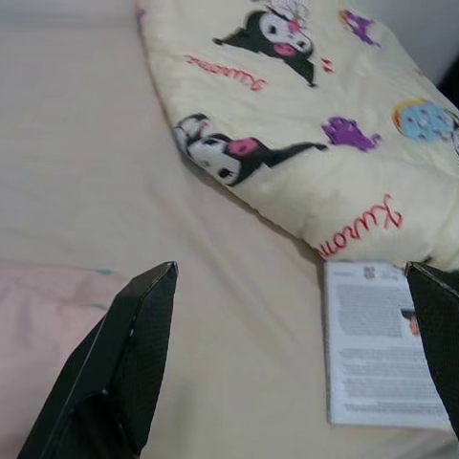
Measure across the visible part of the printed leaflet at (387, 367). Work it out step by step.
Physical span ≈ 20.5 cm
Opposite edges: (386, 263), (389, 426)
Span in the image = √((389 - 386)² + (426 - 263)²) = 163 px
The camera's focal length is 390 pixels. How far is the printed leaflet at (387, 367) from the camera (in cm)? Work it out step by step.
Depth = focal length · physical span / span in the image = 390 · 20.5 / 163 = 49.0 cm
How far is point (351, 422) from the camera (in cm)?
45.8
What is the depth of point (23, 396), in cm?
30.2
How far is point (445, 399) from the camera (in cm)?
9.2
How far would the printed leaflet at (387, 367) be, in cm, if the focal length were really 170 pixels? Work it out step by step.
Depth = focal length · physical span / span in the image = 170 · 20.5 / 163 = 21.4 cm
